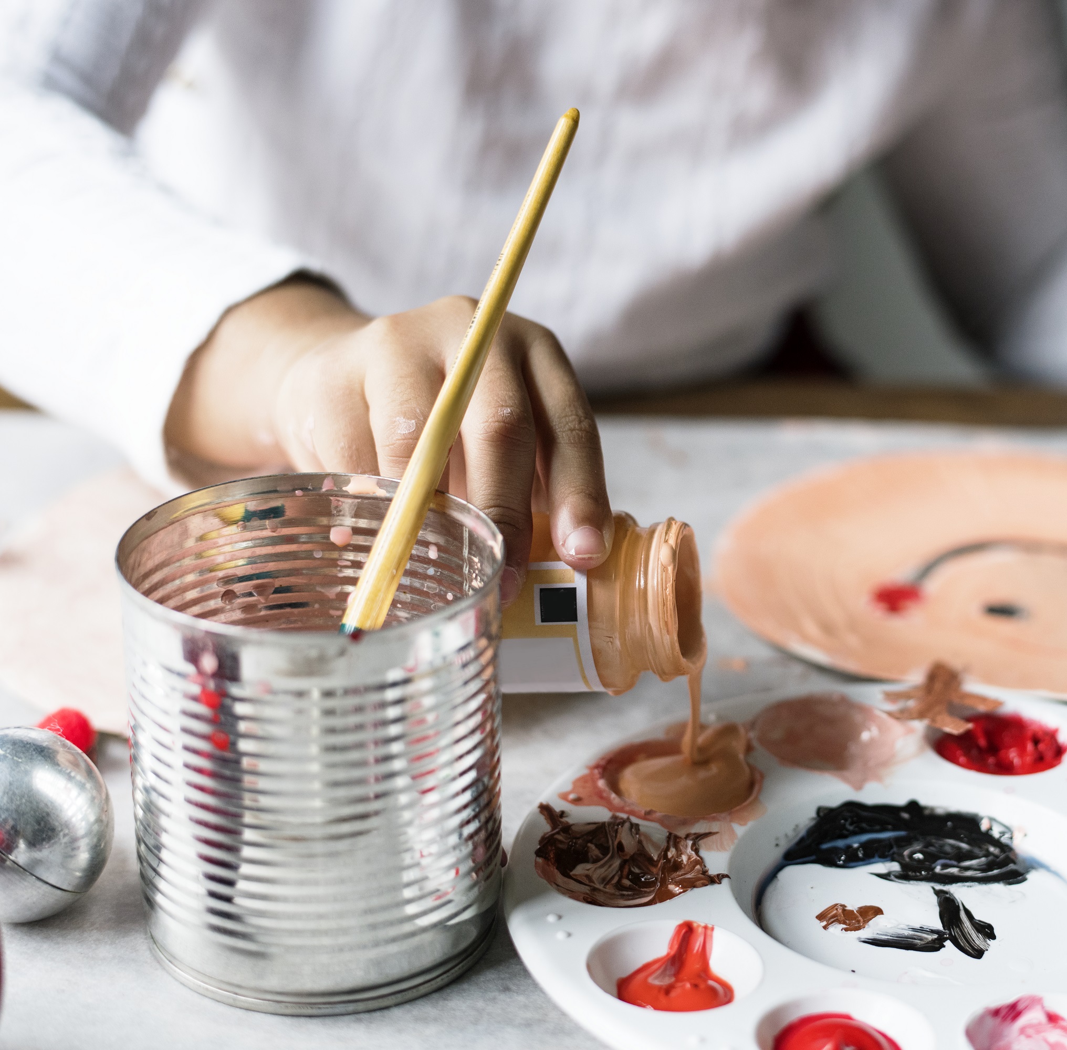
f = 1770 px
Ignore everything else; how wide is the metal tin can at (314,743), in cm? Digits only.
8
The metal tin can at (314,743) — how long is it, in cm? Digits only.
12
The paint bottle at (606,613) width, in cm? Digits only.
5
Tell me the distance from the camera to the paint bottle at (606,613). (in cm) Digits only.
44
